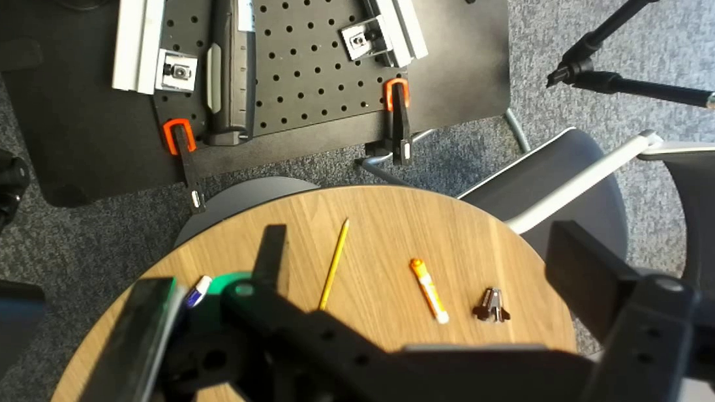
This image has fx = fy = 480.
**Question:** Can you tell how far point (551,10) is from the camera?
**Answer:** 152.4 cm

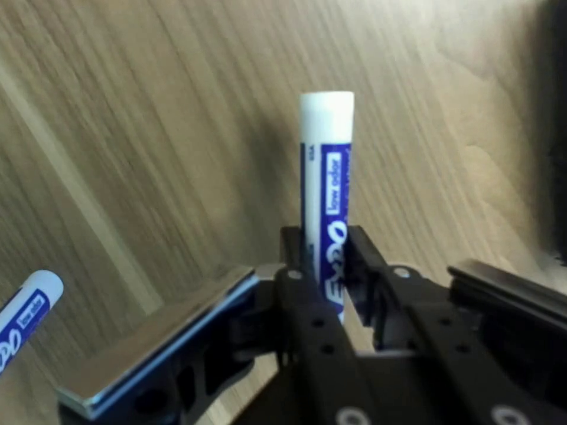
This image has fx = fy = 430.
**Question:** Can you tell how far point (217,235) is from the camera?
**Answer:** 21.0 cm

